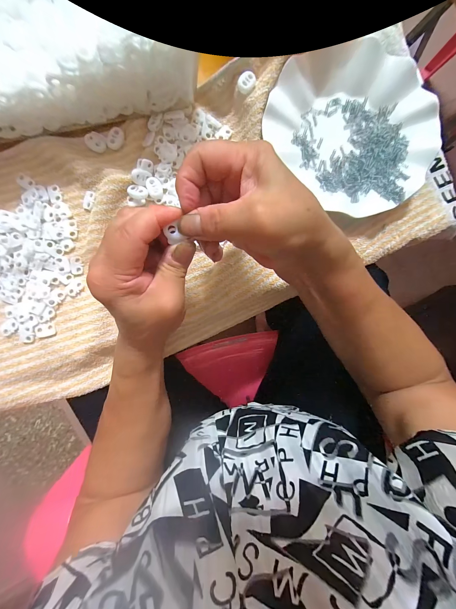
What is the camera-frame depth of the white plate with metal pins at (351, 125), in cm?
25.2
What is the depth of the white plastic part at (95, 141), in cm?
24.4
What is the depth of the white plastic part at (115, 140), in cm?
24.3
